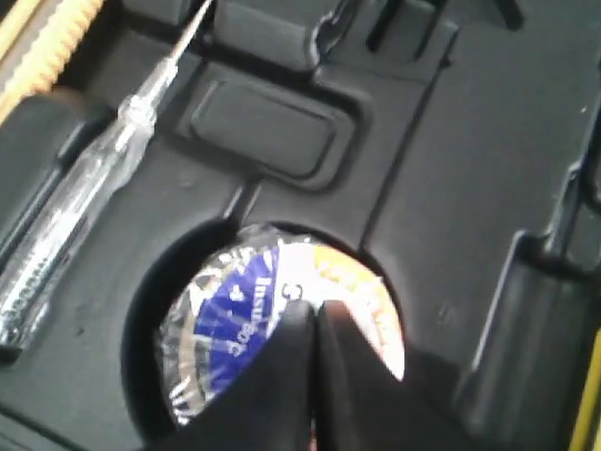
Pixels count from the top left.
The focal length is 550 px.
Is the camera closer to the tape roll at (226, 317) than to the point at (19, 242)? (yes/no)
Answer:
yes
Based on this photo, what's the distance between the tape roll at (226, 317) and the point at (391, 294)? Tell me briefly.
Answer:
Roughly 4.0 centimetres in a straight line.
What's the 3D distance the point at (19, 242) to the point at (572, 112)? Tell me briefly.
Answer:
Looks like 14.5 centimetres.
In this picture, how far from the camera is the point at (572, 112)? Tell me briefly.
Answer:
Approximately 14.3 centimetres.
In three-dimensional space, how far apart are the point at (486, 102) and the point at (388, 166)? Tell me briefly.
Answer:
My estimate is 3.1 centimetres.
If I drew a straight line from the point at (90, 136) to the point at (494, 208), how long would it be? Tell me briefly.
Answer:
Straight line: 10.8 centimetres.
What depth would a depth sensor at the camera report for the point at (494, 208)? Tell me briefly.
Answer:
Looks like 13.5 centimetres.
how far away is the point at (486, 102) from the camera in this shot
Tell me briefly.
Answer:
About 14.6 centimetres from the camera.
